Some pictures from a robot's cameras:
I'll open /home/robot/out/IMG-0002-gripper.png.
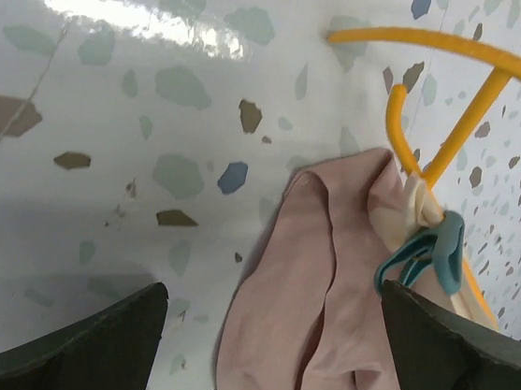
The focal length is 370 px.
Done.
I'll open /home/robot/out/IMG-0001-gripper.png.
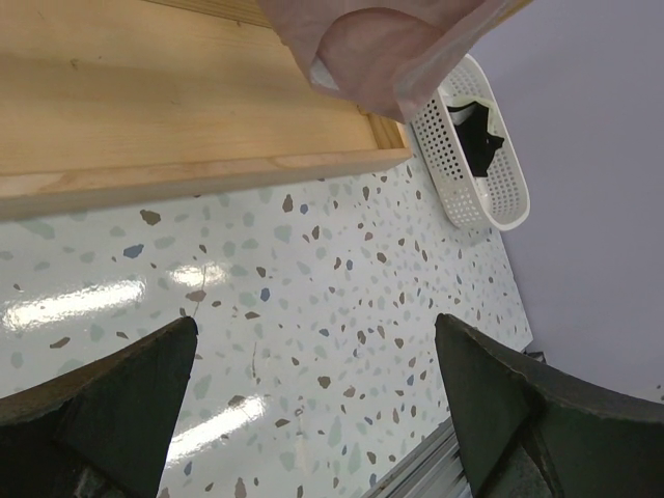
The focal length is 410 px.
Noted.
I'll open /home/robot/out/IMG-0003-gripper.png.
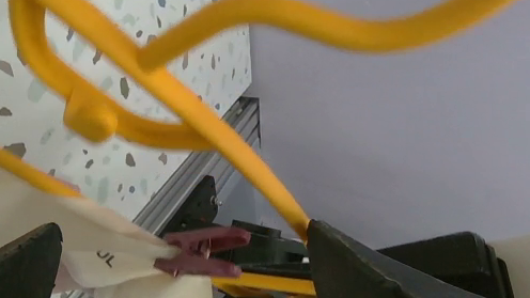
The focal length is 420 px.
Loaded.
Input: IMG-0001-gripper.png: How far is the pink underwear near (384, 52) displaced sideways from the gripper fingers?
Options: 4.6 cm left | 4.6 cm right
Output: 4.6 cm right
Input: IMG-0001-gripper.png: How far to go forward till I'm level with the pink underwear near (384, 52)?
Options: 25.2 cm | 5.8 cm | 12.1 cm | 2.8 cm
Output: 25.2 cm
